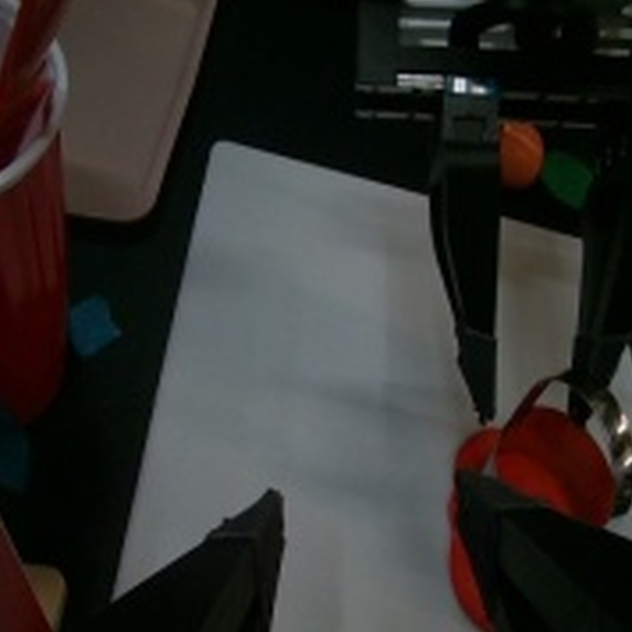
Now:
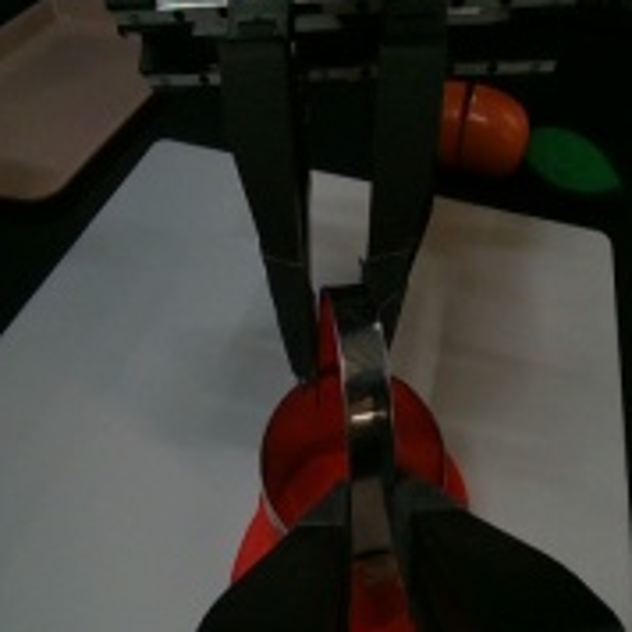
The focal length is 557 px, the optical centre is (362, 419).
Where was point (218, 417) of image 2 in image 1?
[386, 439]
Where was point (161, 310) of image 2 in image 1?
[298, 339]
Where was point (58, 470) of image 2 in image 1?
hidden
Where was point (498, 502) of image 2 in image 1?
hidden
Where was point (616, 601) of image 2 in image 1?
out of view
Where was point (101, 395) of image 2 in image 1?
[282, 431]
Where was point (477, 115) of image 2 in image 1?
[510, 142]
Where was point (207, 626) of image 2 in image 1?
on the gripper
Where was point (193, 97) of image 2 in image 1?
[223, 82]
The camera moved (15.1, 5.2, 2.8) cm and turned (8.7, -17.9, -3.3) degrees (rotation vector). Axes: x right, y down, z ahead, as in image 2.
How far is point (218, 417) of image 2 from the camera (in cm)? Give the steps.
Match in image 1: (386, 439)
Lens distortion: small
With the camera's turn undone = (386, 439) rotated by (-8.7, 17.9, 3.3) degrees = (567, 537)
Shift in x = 567 - 218 = 349 px
Pixels from centre = 567 - 362 = 205 px
Depth = (focal length · move right - pixels from centre · move ahead) / shift = (557 · 15.1 - 205 · 2.8) / 349 = (8410.7 - 574) / 349 = 7836.7 / 349 = 22.5 cm
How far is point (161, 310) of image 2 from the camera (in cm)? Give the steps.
Match in image 1: (298, 339)
Lens distortion: small, but non-square pixels can throw off triangulation
Depth ≈ 25.8 cm
